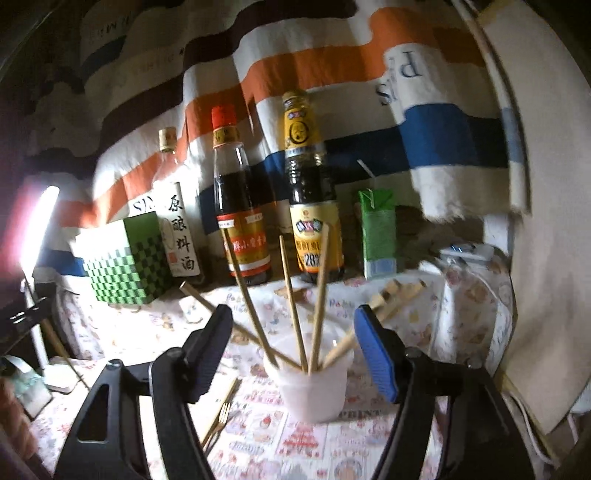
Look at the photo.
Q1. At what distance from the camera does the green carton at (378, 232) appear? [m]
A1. Roughly 0.253 m.

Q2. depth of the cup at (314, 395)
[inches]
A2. I'd estimate 7.7 in.

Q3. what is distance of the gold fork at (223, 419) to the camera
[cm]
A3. Close to 22.8 cm.

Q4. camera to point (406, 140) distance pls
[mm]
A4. The depth is 234 mm.

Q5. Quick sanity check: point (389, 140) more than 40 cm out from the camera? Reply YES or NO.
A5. NO.

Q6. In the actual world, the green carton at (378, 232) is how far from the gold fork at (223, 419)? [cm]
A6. Roughly 31.5 cm.

